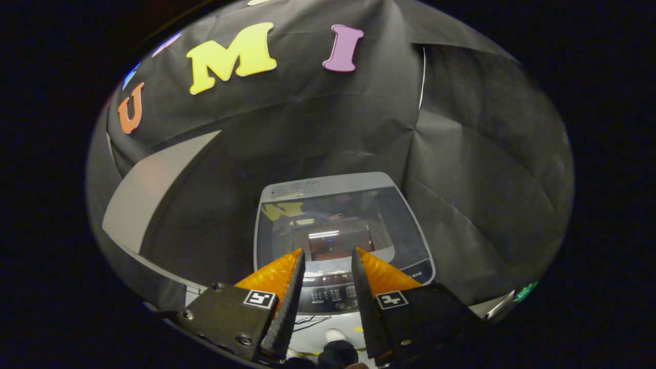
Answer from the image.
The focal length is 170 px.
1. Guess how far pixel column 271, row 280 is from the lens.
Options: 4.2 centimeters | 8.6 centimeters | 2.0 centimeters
8.6 centimeters
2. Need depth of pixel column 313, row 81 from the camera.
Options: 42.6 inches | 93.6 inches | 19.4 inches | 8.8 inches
19.4 inches
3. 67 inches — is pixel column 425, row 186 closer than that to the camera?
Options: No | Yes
Yes
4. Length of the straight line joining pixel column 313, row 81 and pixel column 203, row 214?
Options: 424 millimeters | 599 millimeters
599 millimeters
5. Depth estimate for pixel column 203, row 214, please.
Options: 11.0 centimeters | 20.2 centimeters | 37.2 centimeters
20.2 centimeters
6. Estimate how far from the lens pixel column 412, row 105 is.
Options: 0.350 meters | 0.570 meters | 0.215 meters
0.570 meters
